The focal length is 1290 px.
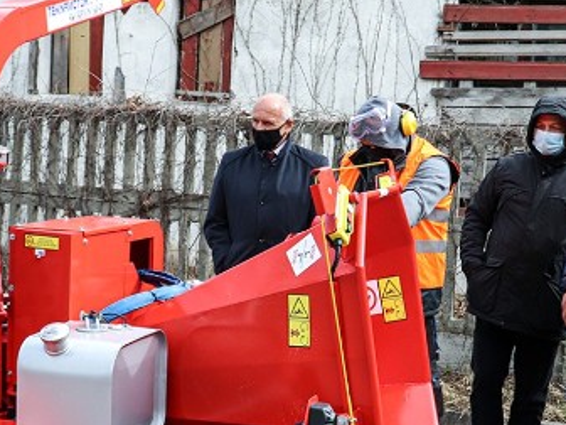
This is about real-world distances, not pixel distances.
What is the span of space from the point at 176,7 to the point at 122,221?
991 centimetres

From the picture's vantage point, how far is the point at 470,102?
1361 centimetres

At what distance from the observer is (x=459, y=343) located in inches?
357

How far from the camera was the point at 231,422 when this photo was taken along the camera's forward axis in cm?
490

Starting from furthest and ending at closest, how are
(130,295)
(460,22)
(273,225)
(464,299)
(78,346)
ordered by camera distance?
(460,22)
(464,299)
(273,225)
(130,295)
(78,346)

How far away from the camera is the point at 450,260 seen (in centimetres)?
897

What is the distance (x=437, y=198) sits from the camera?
6.02 metres

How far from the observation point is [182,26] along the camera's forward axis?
1517 cm

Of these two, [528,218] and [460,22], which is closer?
[528,218]

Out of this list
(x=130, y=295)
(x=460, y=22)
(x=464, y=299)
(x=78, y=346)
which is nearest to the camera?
(x=78, y=346)

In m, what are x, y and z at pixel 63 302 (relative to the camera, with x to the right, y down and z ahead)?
(-0.86, 0.35, 5.04)

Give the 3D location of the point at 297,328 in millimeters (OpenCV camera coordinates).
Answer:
(52, 419, 4687)

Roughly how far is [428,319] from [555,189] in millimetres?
929

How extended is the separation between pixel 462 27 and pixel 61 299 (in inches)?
375

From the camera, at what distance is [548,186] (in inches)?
257

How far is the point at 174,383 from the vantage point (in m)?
4.97

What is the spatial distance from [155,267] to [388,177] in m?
1.23

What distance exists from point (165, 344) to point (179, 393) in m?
0.21

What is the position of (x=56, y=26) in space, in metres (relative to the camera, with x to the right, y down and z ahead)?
(-1.03, -0.85, 5.97)

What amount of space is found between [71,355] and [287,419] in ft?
2.77

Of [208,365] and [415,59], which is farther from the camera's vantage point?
[415,59]

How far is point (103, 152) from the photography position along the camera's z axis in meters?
10.2

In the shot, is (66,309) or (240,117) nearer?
(66,309)
